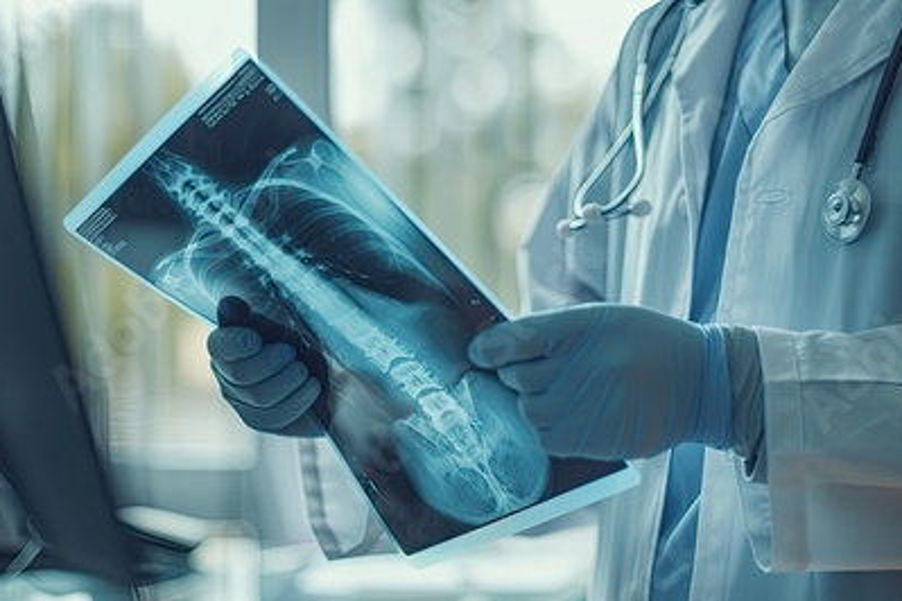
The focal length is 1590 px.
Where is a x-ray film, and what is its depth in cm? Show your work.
Position in the image: (337, 303)
Edges: (166, 118), (541, 520)
Size in the image = √((541 - 166)² + (520 - 118)²) = 550 px
Actual size ≈ 35.2 cm
Depth = focal length · actual size / size in the image = 1590 · 35.2 / 550 = 101.8 cm
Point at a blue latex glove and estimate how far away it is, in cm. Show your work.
Position in the image: (613, 378)
Edges: (469, 355), (729, 398)
Size in the image = √((729 - 469)² + (398 - 355)²) = 264 px
Actual size ≈ 16.0 cm
Depth = focal length · actual size / size in the image = 1590 · 16.0 / 264 = 96.4 cm
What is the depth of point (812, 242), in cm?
101.8
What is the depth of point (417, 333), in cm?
100.8
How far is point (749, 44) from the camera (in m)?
1.168
